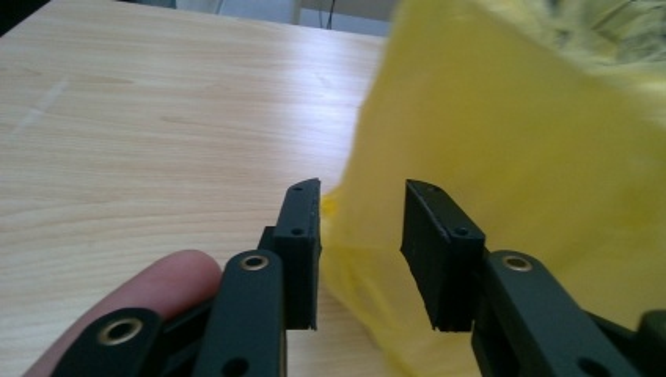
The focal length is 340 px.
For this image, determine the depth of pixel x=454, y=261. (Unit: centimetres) 7.6 cm
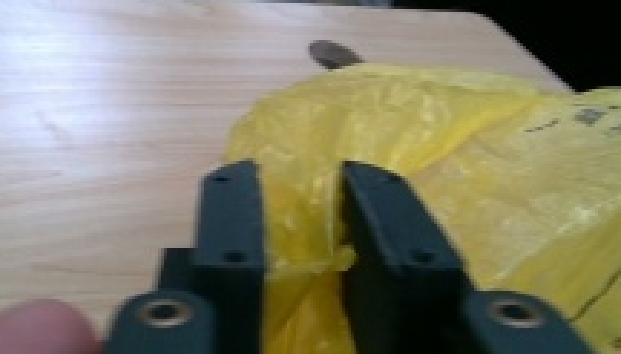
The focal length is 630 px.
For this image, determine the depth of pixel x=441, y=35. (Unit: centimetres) 61.6 cm
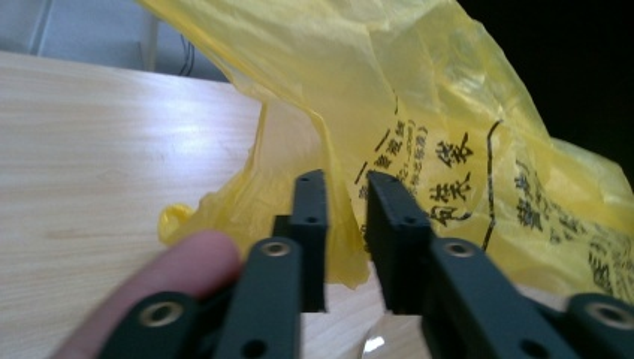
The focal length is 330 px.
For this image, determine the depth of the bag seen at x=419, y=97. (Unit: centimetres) 16.6 cm
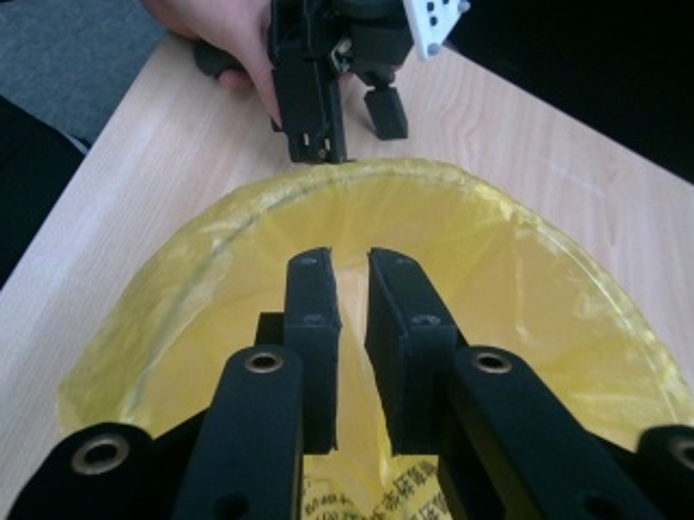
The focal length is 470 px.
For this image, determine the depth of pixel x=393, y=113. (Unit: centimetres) 33.7 cm
